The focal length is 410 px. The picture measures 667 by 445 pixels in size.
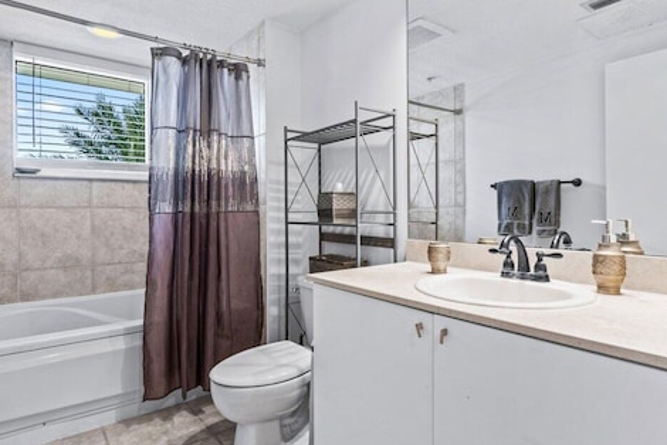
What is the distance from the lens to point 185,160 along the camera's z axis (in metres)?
2.01

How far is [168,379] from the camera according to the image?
207cm

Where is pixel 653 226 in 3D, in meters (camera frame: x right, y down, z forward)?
(0.92, 0.01, 1.19)

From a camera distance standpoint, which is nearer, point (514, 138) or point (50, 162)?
point (514, 138)

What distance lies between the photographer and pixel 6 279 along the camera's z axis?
7.97 feet

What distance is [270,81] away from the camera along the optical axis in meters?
2.36

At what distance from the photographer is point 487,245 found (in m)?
1.59

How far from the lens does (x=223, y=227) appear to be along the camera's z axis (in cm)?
212

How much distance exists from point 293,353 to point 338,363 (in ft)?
1.83

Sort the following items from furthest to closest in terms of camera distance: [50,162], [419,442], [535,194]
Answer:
[50,162], [535,194], [419,442]

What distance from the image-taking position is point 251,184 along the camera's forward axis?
7.21 ft

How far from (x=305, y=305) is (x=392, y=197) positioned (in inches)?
29.6

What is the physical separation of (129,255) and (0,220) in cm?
76

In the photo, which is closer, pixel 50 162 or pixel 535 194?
pixel 535 194

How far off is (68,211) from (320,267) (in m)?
1.72

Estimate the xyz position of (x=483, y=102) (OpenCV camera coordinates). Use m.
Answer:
(0.58, -0.47, 1.58)

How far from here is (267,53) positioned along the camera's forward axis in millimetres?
2341

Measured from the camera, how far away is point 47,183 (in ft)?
8.36

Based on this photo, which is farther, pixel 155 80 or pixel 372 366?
pixel 155 80

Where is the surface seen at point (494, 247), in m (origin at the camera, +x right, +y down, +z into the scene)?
(0.61, 0.09, 1.56)

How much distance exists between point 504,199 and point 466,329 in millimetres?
707

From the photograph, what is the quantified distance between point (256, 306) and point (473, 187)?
1.30 m

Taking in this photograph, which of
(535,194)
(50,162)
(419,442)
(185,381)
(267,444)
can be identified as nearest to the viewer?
(419,442)
